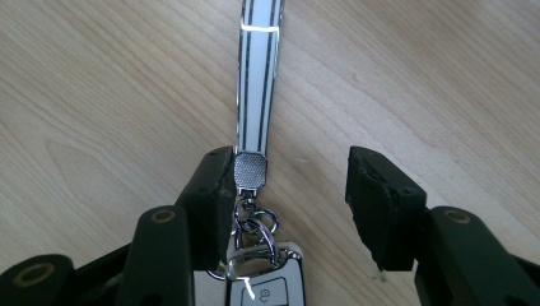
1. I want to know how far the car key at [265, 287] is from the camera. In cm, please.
12
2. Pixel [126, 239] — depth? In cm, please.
14
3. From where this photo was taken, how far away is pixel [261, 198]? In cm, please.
14
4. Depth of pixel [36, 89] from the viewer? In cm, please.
14
